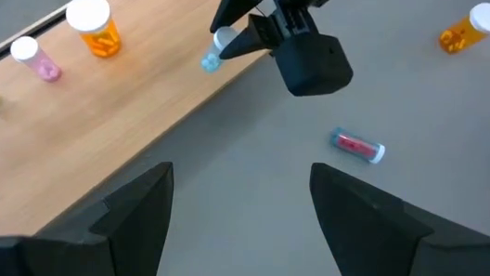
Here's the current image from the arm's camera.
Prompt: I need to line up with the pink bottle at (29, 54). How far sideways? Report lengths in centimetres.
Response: My estimate is 19.9 centimetres left.

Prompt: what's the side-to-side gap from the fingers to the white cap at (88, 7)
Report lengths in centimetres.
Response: About 14.5 centimetres left, I think.

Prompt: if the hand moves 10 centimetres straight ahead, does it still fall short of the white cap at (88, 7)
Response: Yes.

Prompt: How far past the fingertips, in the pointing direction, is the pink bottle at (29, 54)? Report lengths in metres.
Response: Roughly 0.207 metres.

